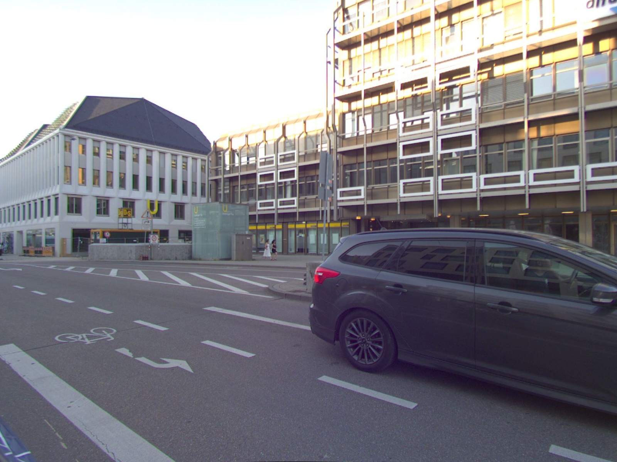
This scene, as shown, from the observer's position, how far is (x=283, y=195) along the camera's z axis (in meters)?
40.5

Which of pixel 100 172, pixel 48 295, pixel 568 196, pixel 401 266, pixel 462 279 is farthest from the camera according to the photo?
pixel 100 172

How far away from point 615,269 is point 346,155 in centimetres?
2753

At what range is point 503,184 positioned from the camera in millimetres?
22355

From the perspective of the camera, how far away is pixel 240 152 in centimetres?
3993

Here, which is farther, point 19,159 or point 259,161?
point 19,159

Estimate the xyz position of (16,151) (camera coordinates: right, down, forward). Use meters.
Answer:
(-44.95, -11.96, 57.77)

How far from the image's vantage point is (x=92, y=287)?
1105 cm

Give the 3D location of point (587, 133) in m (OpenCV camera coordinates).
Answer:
(15.29, -5.20, 21.54)

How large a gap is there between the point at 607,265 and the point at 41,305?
960cm

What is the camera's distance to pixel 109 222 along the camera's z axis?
43.4 meters

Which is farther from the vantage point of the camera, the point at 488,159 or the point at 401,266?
the point at 488,159

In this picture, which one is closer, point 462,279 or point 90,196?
point 462,279

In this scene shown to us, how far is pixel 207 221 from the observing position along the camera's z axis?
27858 millimetres

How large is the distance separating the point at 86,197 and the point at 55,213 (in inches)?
143

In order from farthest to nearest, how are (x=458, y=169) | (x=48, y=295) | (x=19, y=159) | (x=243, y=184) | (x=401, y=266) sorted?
(x=19, y=159), (x=243, y=184), (x=458, y=169), (x=48, y=295), (x=401, y=266)

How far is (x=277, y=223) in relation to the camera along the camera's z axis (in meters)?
35.8

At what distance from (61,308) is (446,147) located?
23.5 meters

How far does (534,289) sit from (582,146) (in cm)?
2506

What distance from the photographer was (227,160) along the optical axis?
44665 mm

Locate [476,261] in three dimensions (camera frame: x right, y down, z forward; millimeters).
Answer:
(1480, 263, 3437)

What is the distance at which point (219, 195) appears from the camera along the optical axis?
141 feet

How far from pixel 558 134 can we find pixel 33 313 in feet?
82.0
